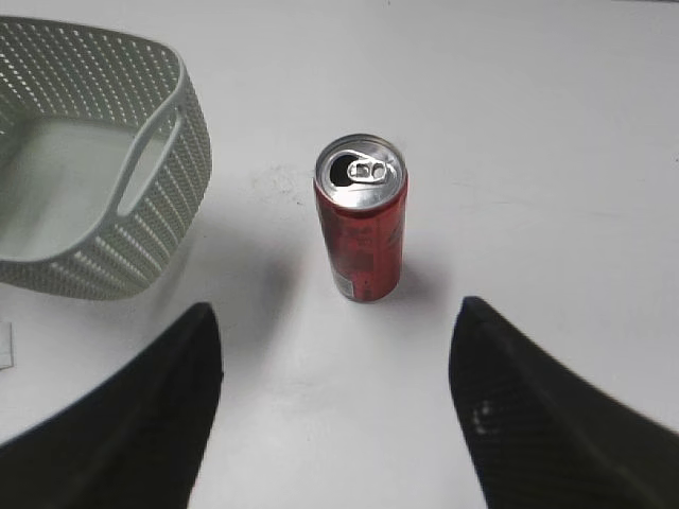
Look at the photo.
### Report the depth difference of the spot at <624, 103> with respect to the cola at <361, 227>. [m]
About 0.181m.

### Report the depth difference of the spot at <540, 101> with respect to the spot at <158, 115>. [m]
About 0.212m.

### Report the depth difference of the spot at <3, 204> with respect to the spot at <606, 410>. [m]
About 0.291m.

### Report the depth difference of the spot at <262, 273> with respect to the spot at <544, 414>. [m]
About 0.342m.

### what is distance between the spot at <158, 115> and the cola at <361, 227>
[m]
About 0.125m.

